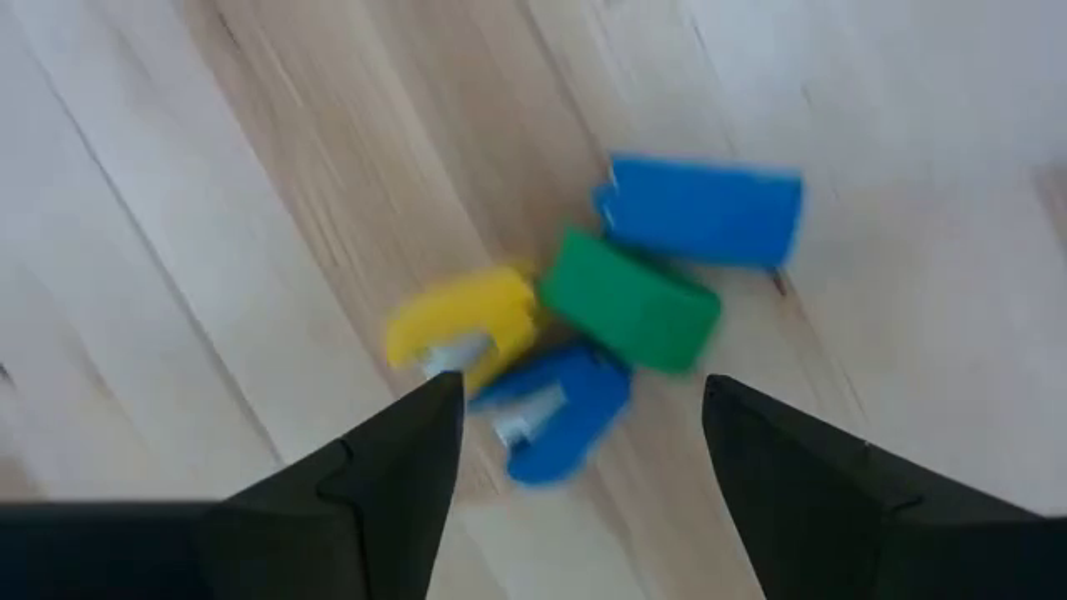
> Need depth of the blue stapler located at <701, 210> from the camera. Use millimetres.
102 millimetres.
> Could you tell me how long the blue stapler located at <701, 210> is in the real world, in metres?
Roughly 0.038 metres at its longest.
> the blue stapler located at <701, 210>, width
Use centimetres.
About 1.8 centimetres across.
